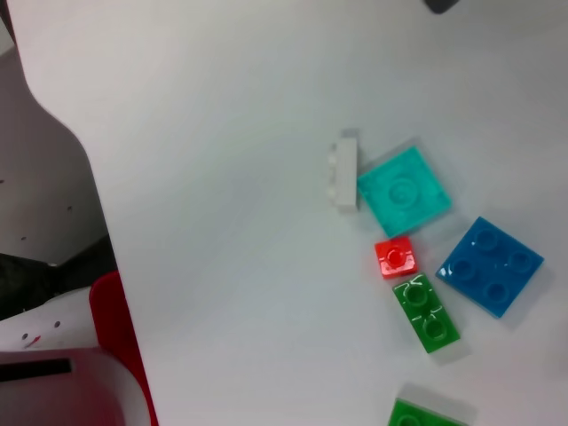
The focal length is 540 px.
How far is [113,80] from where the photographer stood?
292 mm

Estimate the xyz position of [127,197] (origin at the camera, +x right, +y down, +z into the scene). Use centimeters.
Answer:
(-8.3, -1.0, 27.7)

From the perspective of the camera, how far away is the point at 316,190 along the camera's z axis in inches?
10.12

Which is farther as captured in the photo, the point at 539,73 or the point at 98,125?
the point at 98,125

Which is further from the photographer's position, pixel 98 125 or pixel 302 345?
pixel 98 125

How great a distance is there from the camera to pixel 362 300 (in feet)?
0.798

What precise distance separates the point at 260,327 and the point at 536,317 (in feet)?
0.392

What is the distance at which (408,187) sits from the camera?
241 mm

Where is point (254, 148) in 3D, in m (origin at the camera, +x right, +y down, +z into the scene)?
(-0.017, -0.034, 0.268)

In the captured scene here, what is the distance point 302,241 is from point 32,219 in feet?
2.308

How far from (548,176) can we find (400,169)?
63 mm

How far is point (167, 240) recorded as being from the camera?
268 millimetres

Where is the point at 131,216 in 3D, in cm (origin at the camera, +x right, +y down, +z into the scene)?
(-8.0, 0.0, 27.5)

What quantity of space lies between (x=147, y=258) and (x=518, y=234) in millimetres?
174

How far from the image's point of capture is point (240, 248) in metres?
0.260

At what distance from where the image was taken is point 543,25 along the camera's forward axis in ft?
0.816

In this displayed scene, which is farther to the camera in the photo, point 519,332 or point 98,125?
point 98,125

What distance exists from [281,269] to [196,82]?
0.356 feet

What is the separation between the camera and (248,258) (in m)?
0.258

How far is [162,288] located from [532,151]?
18.3cm

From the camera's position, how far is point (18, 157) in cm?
69.5
